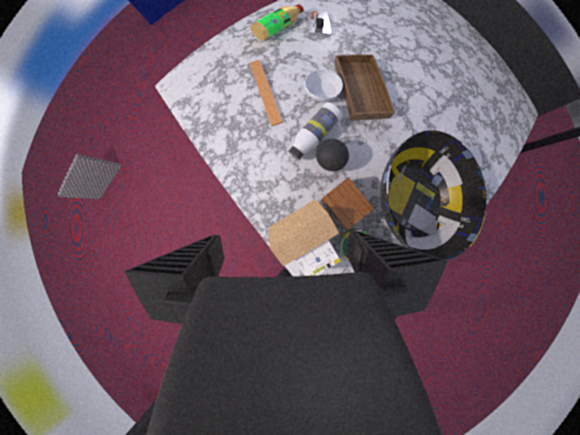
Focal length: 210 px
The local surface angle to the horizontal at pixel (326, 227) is 21 deg.
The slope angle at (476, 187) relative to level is 83 deg.
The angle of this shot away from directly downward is 5 deg.
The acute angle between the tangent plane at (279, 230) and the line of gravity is 21 deg.
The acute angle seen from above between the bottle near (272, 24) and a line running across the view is 43 deg.
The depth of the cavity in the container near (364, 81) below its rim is 0.030 m.
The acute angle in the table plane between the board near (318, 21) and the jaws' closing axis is 89 deg.
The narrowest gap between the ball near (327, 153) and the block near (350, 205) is 0.021 m.
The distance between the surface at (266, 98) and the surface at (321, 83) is 0.133 m.
